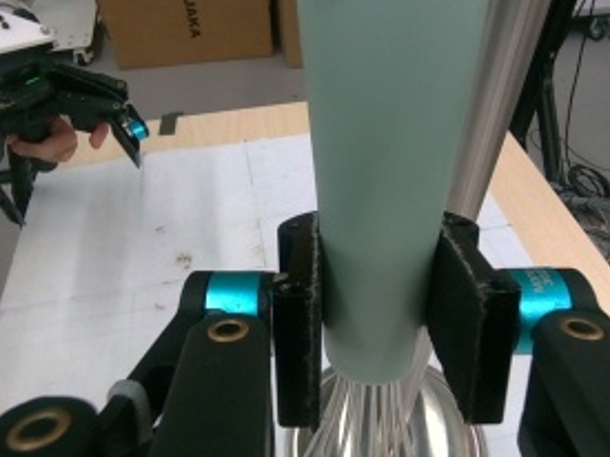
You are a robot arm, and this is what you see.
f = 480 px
Quick sanity check: the point at column 460, row 442 more than 0.15 metres out from the camera? (yes/no) Yes
Which one's further back, the point at column 278, row 41 or the point at column 542, row 61? point at column 278, row 41
Next, the distance between the point at column 240, row 189 and the point at column 460, row 442. Answer in meters. Leave out the unit. 0.34
Depth reading at the point at column 489, row 415 (meters)? Leave out the unit. 0.08
What distance is the point at column 240, row 49 from the camera at (meters)? Leave out the unit. 2.01
Depth comparison between the point at column 551, row 85 and the point at column 240, row 189: which is farther? point at column 551, row 85
How far do you reckon the point at column 240, row 49 is from the point at column 278, row 41 (meters)? Leave out the unit. 0.17
